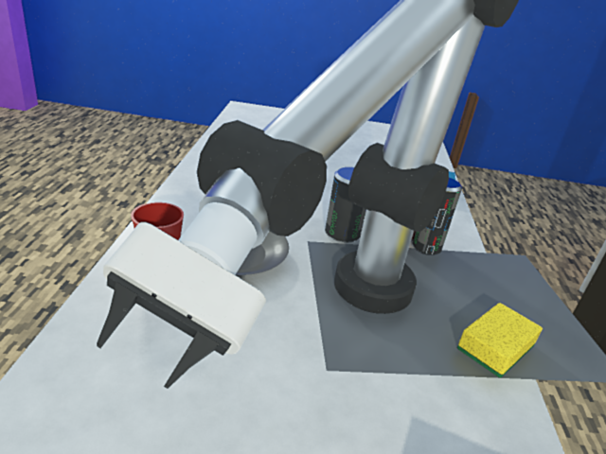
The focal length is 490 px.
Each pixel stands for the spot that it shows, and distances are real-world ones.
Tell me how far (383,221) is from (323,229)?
247 mm

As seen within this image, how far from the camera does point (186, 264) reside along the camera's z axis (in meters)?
0.41

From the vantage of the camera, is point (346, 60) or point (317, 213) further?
point (317, 213)

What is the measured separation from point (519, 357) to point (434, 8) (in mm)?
453

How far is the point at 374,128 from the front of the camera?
143.0 centimetres

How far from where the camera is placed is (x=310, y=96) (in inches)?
19.89

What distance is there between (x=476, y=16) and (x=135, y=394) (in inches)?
22.83

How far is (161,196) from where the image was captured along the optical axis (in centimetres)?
93.6

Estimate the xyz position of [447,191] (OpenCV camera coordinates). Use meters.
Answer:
(0.235, -0.058, 0.803)

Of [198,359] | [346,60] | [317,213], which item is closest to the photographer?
[198,359]

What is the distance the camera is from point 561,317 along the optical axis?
2.517 feet

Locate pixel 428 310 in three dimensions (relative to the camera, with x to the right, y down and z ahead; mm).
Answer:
(188, 126, 739)

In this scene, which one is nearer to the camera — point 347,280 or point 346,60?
point 346,60

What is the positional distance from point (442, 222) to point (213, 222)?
20.07 inches

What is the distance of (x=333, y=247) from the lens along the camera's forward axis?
856mm

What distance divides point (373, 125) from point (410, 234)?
82.5 centimetres

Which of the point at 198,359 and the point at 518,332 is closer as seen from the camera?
the point at 198,359

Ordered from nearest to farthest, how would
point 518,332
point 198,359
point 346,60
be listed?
point 198,359
point 346,60
point 518,332

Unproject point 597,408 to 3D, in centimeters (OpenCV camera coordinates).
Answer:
(97.0, 59.9, 164.8)

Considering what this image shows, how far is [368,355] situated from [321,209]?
0.39 meters

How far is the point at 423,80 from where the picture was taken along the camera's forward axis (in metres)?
0.60

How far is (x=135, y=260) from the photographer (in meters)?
0.40

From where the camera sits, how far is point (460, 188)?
81.3 centimetres
